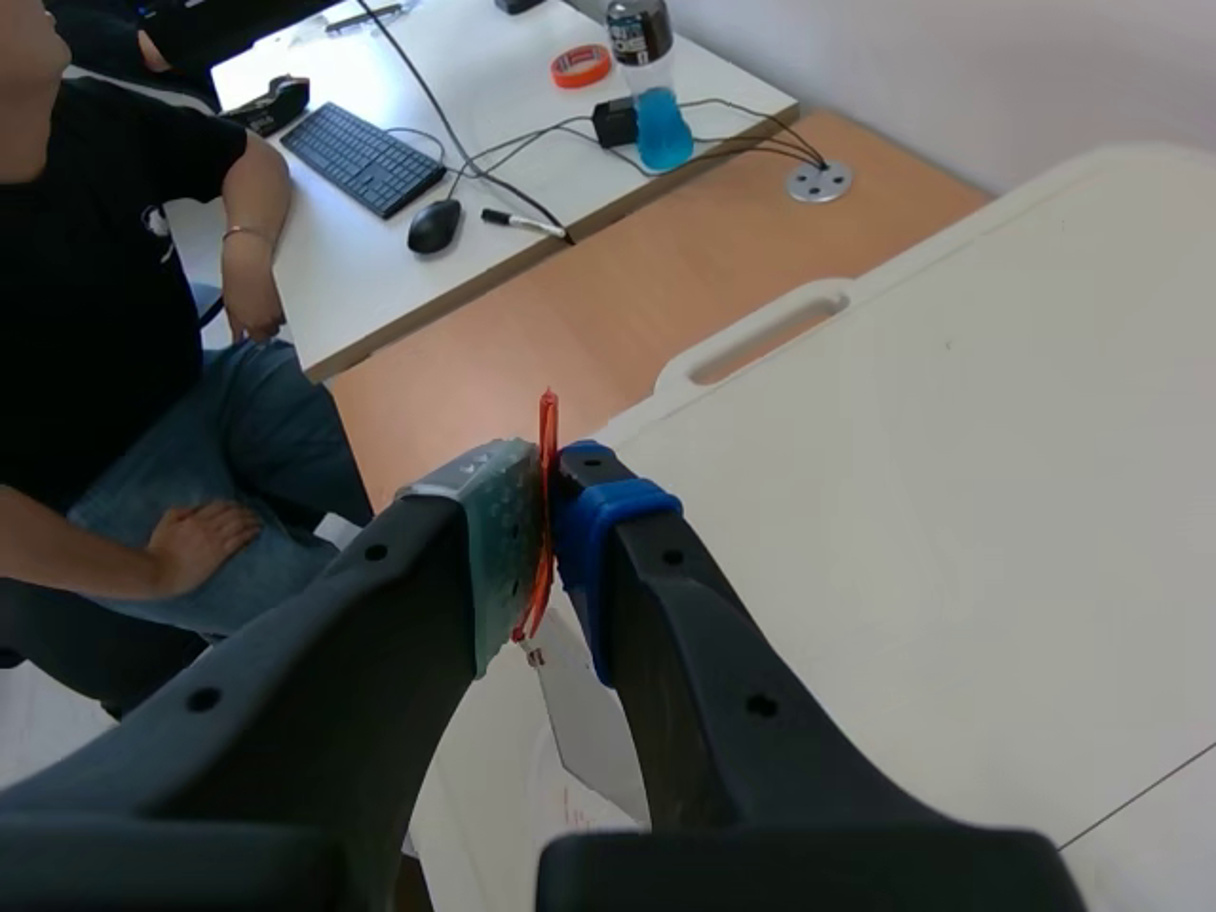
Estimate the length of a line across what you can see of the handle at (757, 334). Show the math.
Real span ≈ 13.8 cm
Opposite edges: (656, 392), (851, 281)
Span in the image = √((851 − 656)² + (392 − 281)²) = 224 px
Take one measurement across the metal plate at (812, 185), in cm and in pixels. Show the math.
Real span ≈ 7.2 cm
Opposite edges: (787, 182), (852, 182)
Span in the image = 852 − 787 = 65 px
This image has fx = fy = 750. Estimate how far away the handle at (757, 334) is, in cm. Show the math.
Distance from the camera = focal length × real span ÷ span in the image = 750 × 13.8 ÷ 224 = 46.2 cm
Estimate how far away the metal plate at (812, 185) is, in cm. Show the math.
Distance from the camera = focal length × real span ÷ span in the image = 750 × 7.2 ÷ 65 = 83.1 cm
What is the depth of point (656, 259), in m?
0.84
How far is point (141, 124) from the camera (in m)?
0.95
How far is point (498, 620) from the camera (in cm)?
11.5
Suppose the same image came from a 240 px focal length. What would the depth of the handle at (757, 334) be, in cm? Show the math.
Distance from the camera = focal length × real span ÷ span in the image = 240 × 13.8 ÷ 224 = 14.8 cm
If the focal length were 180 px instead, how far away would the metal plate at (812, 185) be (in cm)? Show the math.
Distance from the camera = focal length × real span ÷ span in the image = 180 × 7.2 ÷ 65 = 19.9 cm
